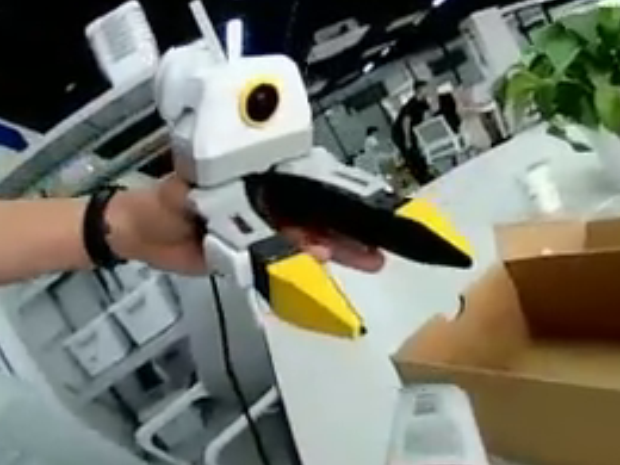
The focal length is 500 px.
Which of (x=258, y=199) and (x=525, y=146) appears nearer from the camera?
(x=258, y=199)

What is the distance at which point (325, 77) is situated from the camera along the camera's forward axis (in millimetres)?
6016

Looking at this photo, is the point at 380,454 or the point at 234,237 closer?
the point at 234,237

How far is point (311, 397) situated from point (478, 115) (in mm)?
5465

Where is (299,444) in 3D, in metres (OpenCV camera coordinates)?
(-0.020, 0.230, 0.520)

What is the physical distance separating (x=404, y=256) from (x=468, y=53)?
6078mm

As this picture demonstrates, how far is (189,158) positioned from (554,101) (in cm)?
58.9

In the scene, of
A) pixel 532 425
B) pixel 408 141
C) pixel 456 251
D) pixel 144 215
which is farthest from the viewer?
pixel 408 141

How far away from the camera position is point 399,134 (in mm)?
5806

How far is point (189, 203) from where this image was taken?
0.903ft

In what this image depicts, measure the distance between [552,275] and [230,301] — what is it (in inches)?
37.53

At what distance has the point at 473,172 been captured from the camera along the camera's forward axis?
1543 millimetres

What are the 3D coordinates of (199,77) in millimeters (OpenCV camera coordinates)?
(-63, -83, 261)

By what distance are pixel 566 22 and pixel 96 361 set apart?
7.793ft

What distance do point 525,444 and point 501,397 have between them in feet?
0.145

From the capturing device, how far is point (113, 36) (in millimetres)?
2268

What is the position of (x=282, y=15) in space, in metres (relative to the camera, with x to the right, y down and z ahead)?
(-0.379, -2.189, 4.795)

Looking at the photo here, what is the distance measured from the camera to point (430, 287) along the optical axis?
759 mm

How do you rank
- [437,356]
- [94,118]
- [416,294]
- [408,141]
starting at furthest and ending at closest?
[408,141], [94,118], [416,294], [437,356]

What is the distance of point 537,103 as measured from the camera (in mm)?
673

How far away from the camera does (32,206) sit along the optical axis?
0.332m

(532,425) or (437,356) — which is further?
(437,356)

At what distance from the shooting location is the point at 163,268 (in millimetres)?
326
